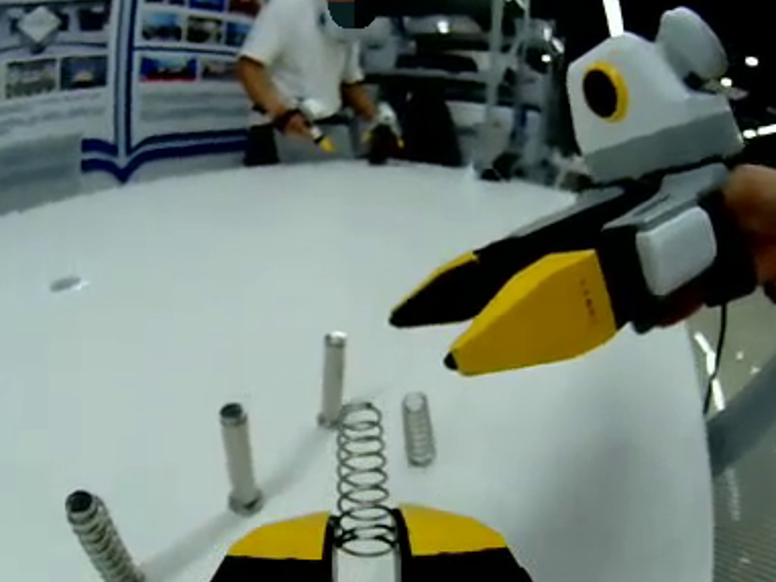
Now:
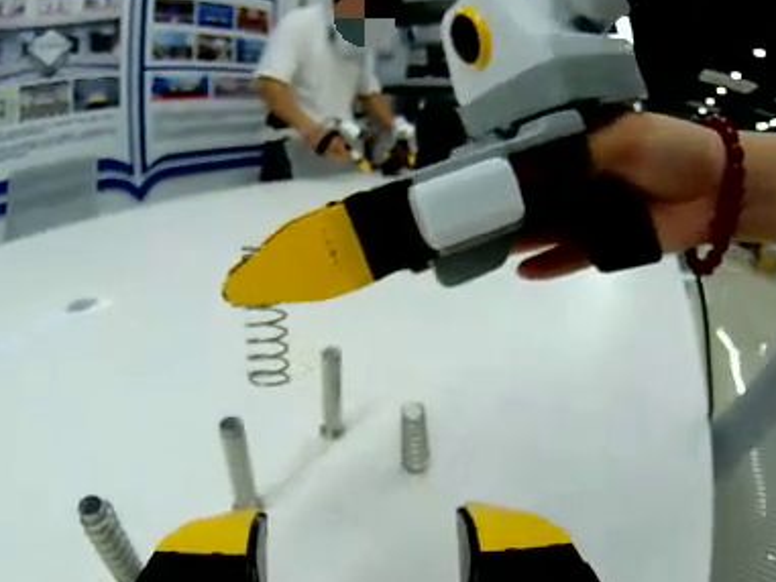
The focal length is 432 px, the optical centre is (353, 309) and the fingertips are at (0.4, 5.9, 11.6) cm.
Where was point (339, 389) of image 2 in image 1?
[341, 378]
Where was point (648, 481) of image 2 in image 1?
[651, 477]
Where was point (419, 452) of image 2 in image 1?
[423, 444]
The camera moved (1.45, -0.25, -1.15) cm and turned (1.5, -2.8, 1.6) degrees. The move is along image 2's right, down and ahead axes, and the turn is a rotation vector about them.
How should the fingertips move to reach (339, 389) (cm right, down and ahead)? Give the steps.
In image 1: (341, 378)
Lens distortion: small
With the camera's turn undone = (341, 378) rotated by (-1.5, 2.8, -1.6) degrees = (364, 390)
Disparity in x = 364 - 339 = 25 px
Pixels from centre = 364 - 353 = 11 px
Depth = (focal length · move right - pixels from centre · move ahead) / disparity = (432 · 1.45 - 11 · (-1.15)) / 25 = (626.4 - (-12.65)) / 25 = 639.05 / 25 = 25.6 cm
Right of the camera = (x - centre x) · depth / focal length = (339 - 353) · 25.6 / 432 = -0.8 cm
Down from the camera = (y - centre y) · depth / focal length = (389 - 309) · 25.6 / 432 = 4.7 cm
From the fingertips = (right, down, depth) - fingertips = (-0.8, 4.7, 25.6) - (0.4, 5.9, 11.6) = (-1.2, -1.2, 14.0) cm
Between the fingers? no
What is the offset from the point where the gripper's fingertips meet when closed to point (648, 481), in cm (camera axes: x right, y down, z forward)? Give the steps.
In image 1: (651, 477)
Lens distortion: too large to triangulate
Depth ≈ 20.8 cm
Right of the camera ≈ 18.5 cm
Down from the camera ≈ 10.8 cm
From the fingertips = (right, down, depth) - fingertips = (18.5, 10.8, 20.8) - (0.4, 5.9, 11.6) = (18.1, 4.9, 9.2) cm
Between the fingers? no
